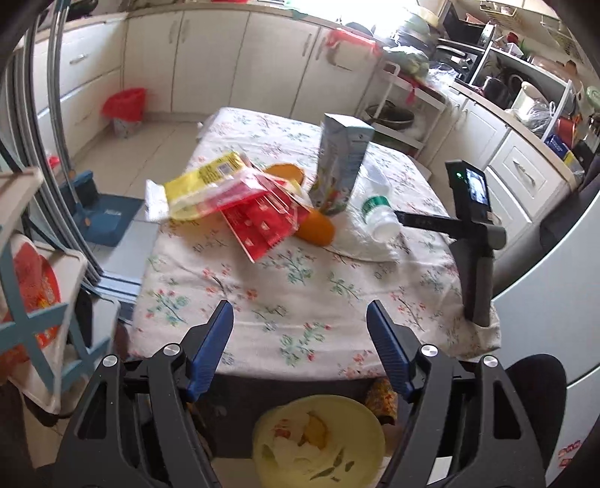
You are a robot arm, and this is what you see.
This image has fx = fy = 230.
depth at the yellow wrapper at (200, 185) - 242 mm
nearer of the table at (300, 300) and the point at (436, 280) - the table at (300, 300)
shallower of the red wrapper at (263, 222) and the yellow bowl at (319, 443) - the red wrapper
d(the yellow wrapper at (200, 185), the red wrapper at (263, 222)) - 95 mm
